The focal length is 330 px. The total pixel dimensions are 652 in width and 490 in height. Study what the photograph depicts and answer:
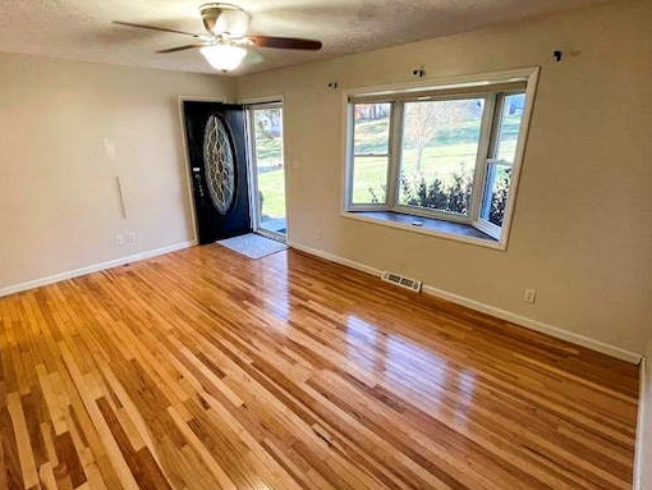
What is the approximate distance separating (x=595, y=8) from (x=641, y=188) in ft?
3.76

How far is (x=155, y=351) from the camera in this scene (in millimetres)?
2398

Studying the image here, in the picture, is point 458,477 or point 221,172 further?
point 221,172

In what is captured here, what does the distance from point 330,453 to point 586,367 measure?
6.22 feet

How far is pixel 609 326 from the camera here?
8.21 ft

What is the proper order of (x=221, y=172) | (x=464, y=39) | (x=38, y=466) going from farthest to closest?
(x=221, y=172)
(x=464, y=39)
(x=38, y=466)

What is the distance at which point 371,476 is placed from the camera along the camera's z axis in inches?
63.6

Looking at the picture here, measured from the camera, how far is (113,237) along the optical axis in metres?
3.80

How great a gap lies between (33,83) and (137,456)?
138 inches

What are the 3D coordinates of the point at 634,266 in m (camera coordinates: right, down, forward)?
(2.02, 0.14, 2.31)

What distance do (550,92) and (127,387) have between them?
3467 mm

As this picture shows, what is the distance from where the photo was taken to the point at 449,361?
2.42 m

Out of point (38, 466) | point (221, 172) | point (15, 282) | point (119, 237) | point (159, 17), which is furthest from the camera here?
point (221, 172)

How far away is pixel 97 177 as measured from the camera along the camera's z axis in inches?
139

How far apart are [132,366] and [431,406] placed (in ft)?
6.60

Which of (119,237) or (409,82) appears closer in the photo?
(409,82)

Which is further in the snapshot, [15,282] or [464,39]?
[15,282]

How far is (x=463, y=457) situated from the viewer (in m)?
1.73

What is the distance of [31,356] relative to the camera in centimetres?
229

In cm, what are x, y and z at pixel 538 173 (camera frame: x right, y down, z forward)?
(156, -53, 253)

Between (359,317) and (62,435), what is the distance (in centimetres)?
215

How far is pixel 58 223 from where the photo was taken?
3354 mm

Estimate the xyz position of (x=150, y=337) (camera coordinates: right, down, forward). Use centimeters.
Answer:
(-144, 74, 256)
